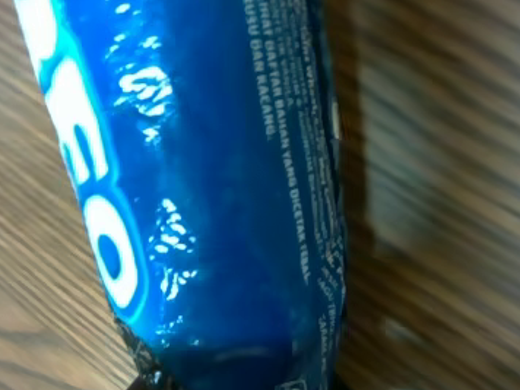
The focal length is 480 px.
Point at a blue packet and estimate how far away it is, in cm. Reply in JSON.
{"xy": [176, 41], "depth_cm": 5.7}
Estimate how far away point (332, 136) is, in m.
0.079
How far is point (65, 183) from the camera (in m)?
0.123
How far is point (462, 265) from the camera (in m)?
0.087
